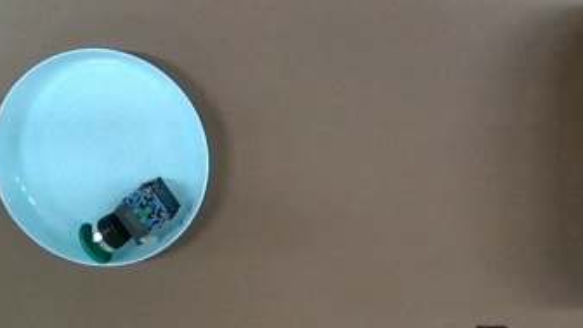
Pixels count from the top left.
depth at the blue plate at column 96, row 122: 57 cm
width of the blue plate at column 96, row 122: 18 cm
